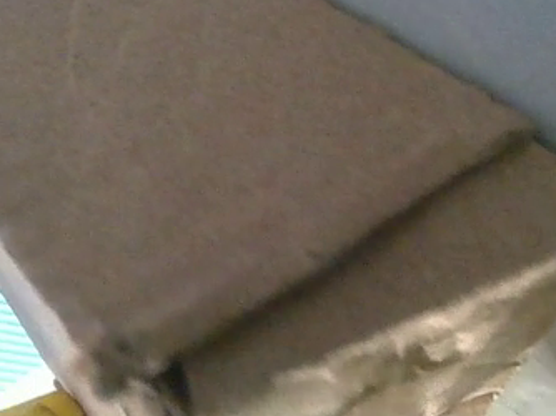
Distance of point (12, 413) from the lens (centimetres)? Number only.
20.0
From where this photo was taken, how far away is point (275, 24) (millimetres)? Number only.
68
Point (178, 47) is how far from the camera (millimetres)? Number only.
68
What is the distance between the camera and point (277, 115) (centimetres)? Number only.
6.1
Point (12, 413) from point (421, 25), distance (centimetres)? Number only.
18.7
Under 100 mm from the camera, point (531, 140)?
Yes
